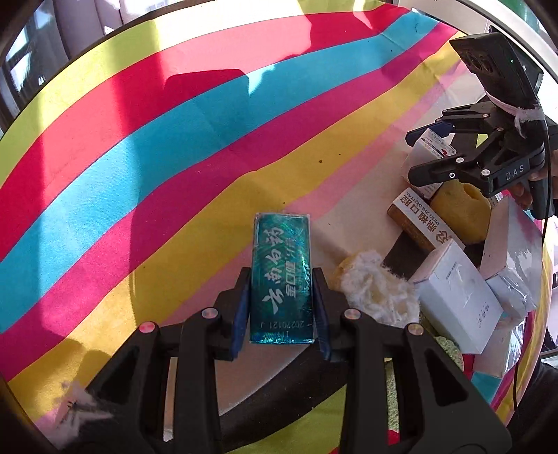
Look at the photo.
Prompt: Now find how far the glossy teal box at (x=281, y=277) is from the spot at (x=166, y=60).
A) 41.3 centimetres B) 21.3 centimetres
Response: B

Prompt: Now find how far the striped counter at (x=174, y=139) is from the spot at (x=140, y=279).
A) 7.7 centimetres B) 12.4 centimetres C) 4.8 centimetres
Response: B

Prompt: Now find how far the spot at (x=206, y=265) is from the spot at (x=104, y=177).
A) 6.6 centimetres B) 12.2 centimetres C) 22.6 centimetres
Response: B

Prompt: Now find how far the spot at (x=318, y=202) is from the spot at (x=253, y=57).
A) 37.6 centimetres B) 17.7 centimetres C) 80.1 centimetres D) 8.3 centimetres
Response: B

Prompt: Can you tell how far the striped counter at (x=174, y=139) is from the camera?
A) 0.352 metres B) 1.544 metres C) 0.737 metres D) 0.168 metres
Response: D

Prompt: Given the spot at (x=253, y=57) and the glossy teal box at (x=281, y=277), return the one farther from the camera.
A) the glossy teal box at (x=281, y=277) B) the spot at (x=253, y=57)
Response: B

